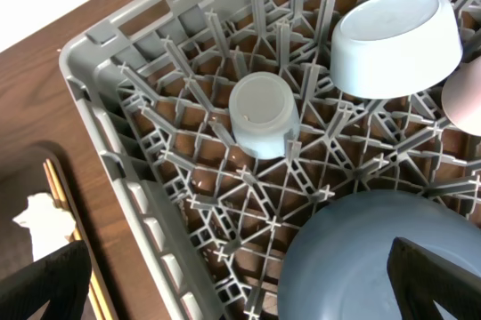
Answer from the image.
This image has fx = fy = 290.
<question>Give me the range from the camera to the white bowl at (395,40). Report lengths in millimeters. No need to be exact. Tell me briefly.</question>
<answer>The camera is 231 millimeters from the white bowl at (395,40).</answer>
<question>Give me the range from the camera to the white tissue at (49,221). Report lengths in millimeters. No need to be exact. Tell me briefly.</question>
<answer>The camera is 358 millimeters from the white tissue at (49,221).</answer>
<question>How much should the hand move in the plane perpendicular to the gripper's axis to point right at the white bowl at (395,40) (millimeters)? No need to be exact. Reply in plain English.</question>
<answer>123 millimeters right and 62 millimeters up in the gripper's own frame.</answer>
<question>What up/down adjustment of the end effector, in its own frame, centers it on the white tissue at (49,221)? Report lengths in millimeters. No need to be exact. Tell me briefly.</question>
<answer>You'd move 149 millimeters down.</answer>
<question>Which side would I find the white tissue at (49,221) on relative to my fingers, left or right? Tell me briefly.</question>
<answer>Left!</answer>
